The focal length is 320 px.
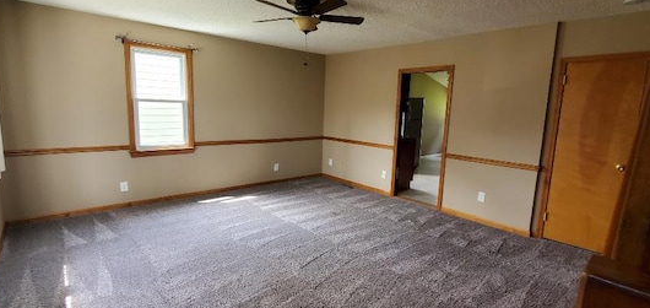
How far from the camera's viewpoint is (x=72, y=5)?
3.07m

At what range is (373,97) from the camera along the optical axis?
195 inches

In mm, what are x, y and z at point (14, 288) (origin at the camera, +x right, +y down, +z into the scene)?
(-2174, 942, 2192)

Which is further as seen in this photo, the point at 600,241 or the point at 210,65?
the point at 210,65

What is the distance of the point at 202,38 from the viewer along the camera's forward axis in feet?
13.7

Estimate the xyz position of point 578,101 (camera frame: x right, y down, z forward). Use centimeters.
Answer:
(246, -51, 312)

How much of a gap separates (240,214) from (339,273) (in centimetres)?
167

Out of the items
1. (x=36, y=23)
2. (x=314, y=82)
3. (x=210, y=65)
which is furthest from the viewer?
(x=314, y=82)

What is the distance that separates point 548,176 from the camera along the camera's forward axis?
3.37 metres

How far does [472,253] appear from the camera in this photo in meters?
3.03

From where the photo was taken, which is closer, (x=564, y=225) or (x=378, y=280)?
(x=378, y=280)

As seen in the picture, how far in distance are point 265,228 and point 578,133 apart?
328cm

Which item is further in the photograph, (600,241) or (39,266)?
(600,241)

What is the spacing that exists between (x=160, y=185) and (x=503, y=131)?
425 centimetres

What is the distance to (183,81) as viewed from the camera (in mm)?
4137

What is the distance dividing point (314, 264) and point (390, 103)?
2843 millimetres

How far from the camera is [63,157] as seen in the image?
11.1 feet

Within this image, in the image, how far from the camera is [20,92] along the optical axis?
3.07 m

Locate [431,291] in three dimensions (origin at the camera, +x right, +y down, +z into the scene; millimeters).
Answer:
(788, 1020, 2394)

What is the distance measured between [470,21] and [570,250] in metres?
2.47

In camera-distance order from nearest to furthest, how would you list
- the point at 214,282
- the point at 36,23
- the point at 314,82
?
the point at 214,282, the point at 36,23, the point at 314,82

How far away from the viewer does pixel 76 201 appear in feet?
11.5

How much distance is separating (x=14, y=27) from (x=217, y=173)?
2642mm
